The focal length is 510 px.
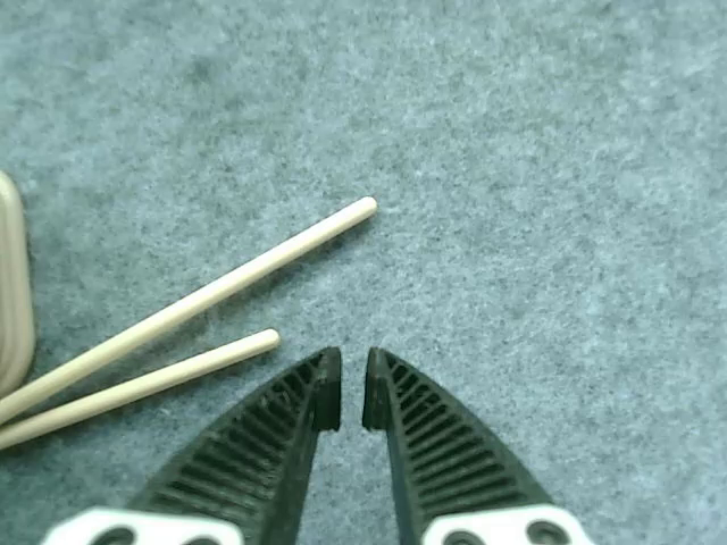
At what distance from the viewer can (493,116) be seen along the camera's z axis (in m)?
0.234

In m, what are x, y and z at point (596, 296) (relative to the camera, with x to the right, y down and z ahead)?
(0.103, 0.013, 0.224)

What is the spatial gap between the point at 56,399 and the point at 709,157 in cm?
29.6

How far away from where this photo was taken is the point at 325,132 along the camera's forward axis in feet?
0.753

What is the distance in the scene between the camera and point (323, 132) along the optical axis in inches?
9.04

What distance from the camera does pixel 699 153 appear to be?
233mm

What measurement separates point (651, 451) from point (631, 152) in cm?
12.9

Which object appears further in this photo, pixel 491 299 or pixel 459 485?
pixel 491 299

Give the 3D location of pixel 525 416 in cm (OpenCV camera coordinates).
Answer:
(6.9, 6.2, 21.5)

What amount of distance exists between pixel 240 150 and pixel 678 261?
0.651ft

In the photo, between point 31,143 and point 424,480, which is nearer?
point 424,480

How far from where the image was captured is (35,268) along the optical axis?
0.712ft

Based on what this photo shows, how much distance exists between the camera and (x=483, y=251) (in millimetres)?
225

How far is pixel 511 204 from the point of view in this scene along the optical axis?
229mm

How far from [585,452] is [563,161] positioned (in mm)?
125

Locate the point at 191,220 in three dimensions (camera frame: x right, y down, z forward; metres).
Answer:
(-0.072, -0.020, 0.222)

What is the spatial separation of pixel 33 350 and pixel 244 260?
0.293ft

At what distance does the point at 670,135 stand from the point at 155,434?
25.8 cm

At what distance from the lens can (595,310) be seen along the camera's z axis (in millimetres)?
223

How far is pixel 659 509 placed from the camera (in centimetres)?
21.1
